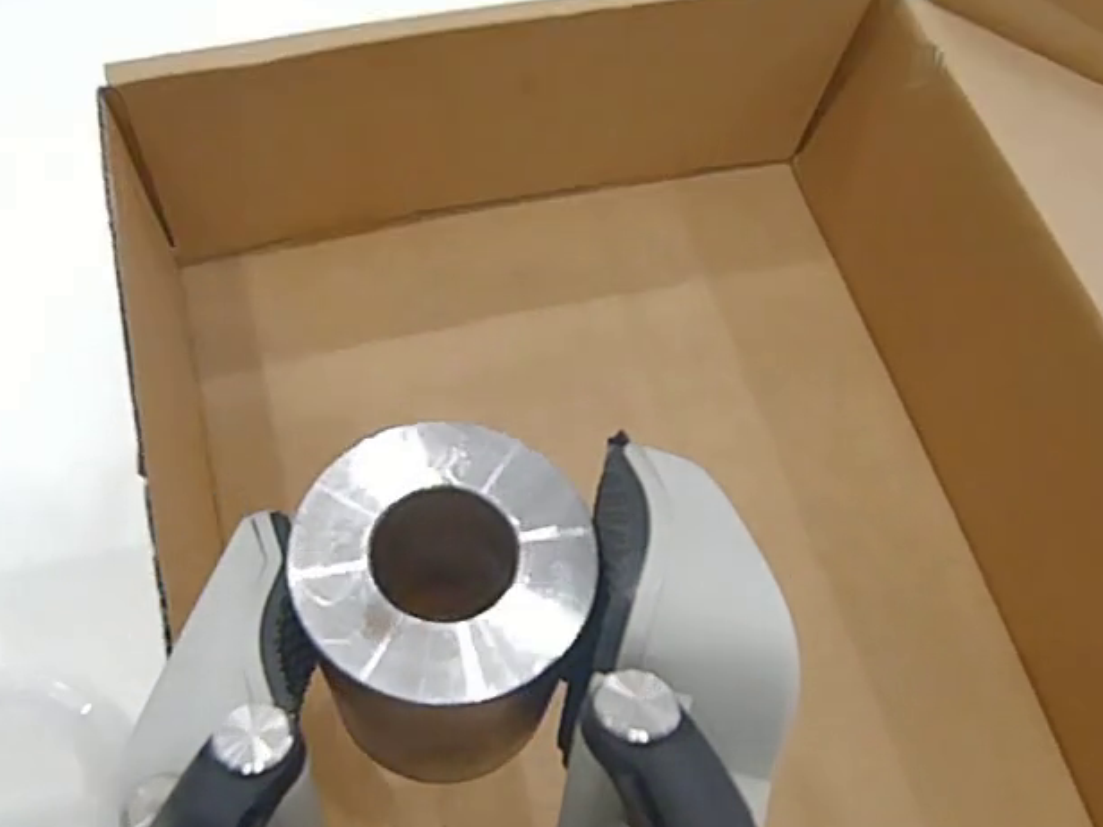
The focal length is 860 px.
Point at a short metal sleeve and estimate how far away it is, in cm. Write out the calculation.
Pixel: (527, 586)
Endpoints: (317, 655), (594, 529)
Size in the image = √((594 - 317)² + (655 - 529)²) = 304 px
Real size ≈ 3.8 cm
Depth = focal length · real size / size in the image = 860 · 3.8 / 304 = 10.8 cm
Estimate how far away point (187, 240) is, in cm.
24.6
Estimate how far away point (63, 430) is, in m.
0.237
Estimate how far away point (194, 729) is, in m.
0.092
